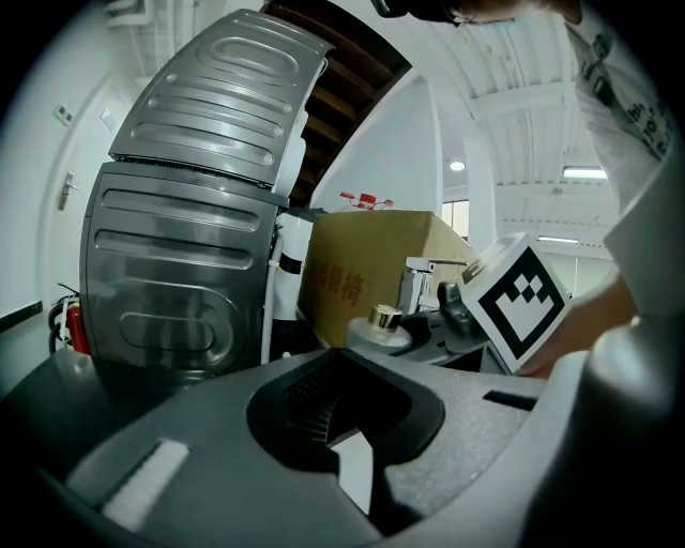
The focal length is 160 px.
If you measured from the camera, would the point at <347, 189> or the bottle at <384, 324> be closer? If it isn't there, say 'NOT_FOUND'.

The bottle at <384, 324>

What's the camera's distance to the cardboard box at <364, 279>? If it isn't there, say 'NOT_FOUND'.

439 mm

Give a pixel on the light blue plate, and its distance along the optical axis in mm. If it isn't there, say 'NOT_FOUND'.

NOT_FOUND

